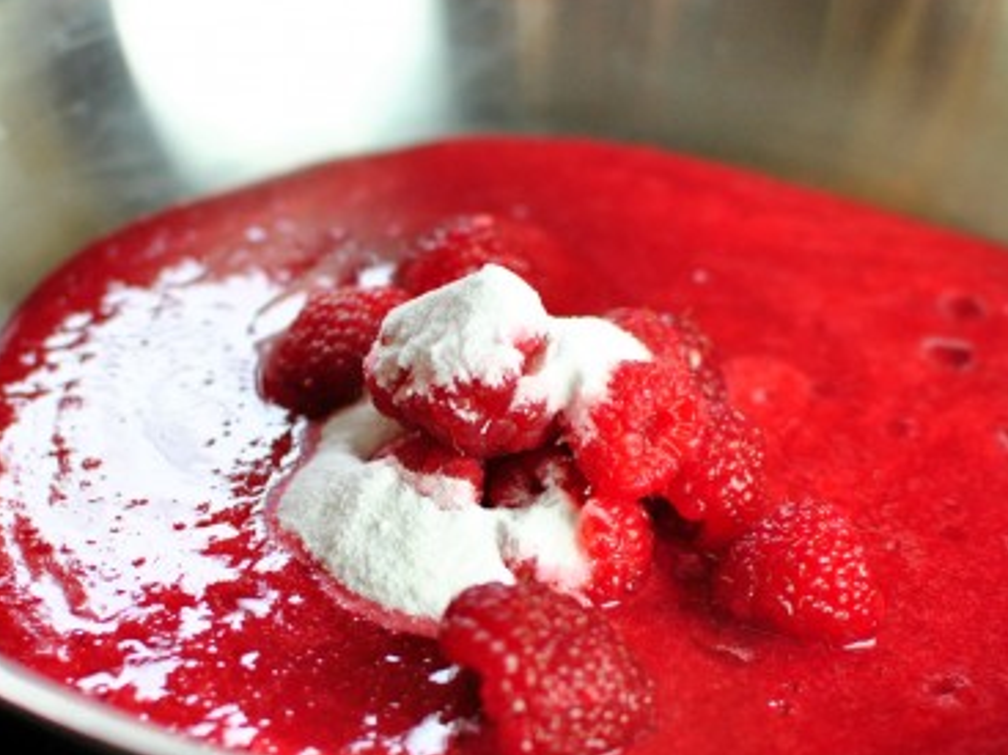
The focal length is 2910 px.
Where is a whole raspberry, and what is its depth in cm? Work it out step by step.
Position in the image: (547, 674)
Edge pixels: (457, 597), (630, 742)
Size in the image = √((630 − 457)² + (742 − 597)²) = 226 px
True size ≈ 2.3 cm
Distance from the camera = focal length × true size ÷ size in the image = 2910 × 2.3 ÷ 226 = 29.6 cm
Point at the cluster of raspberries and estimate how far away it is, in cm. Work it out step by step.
Position in the image: (591, 462)
Edge pixels: (317, 292), (850, 643)
Size in the image = √((850 − 317)² + (643 − 292)²) = 638 px
True size ≈ 7.1 cm
Distance from the camera = focal length × true size ÷ size in the image = 2910 × 7.1 ÷ 638 = 32.4 cm
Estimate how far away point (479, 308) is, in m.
0.326
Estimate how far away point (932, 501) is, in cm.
35.0
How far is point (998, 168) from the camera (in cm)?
41.3
